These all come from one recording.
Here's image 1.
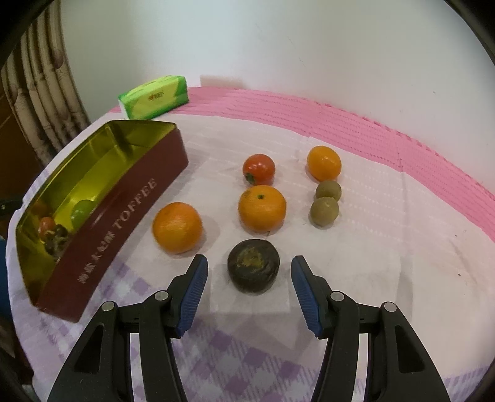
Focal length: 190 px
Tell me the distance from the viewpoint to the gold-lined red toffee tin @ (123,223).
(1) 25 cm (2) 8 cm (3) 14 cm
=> (3) 14 cm
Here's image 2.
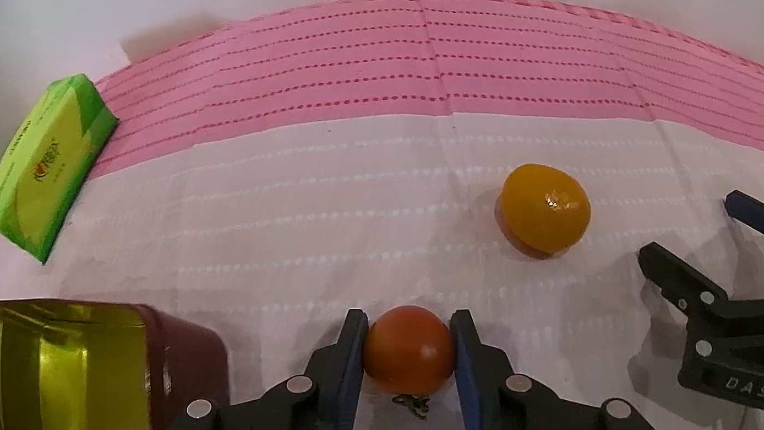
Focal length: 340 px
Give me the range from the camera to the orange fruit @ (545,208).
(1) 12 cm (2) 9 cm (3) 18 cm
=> (1) 12 cm
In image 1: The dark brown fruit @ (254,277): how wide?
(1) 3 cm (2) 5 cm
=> (1) 3 cm
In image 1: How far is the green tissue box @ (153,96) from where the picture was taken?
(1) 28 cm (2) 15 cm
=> (1) 28 cm
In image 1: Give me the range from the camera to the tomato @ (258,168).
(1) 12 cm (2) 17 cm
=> (2) 17 cm
